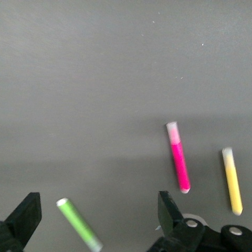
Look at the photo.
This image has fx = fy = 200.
What distance along the pointing axis separates the jaws from the green marker at 78,224 (millimeters)? Leave out the unit. -> 205
Does the green marker at 78,224 appear on the right-hand side relative to the gripper? (Y/N) -> N
